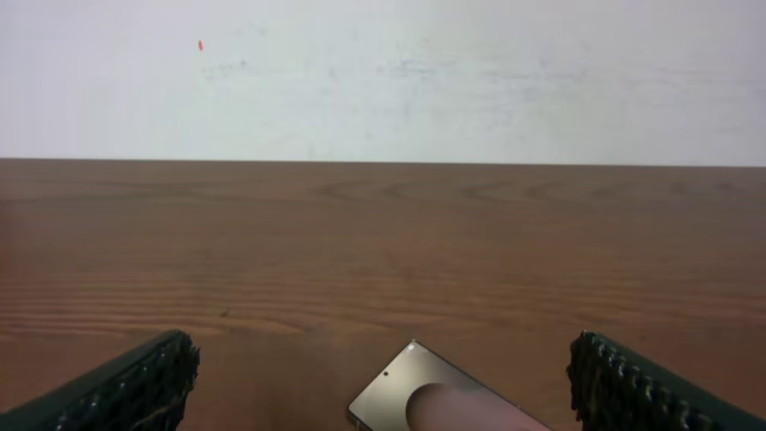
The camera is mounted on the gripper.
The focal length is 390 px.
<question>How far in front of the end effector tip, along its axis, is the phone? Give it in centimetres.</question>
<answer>11.1</answer>
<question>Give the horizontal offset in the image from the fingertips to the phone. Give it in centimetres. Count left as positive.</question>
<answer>-2.5</answer>
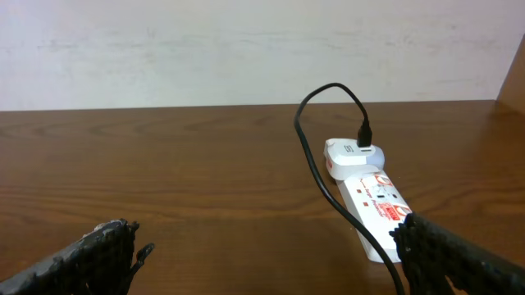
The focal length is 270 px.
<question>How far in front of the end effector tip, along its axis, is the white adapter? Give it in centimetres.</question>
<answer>17.7</answer>
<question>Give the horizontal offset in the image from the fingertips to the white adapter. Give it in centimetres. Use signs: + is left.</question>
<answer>-12.9</answer>
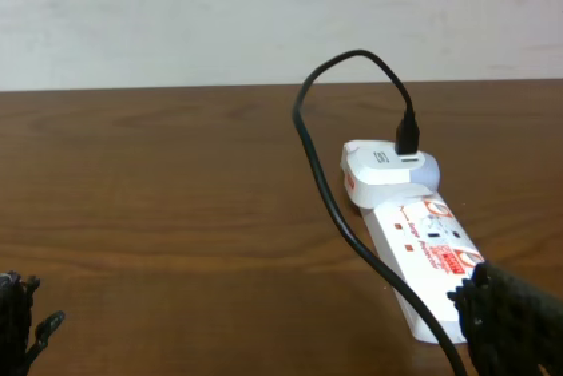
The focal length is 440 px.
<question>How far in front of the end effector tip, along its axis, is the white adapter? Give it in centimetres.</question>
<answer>17.7</answer>
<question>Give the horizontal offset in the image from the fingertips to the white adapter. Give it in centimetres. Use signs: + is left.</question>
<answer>-12.9</answer>
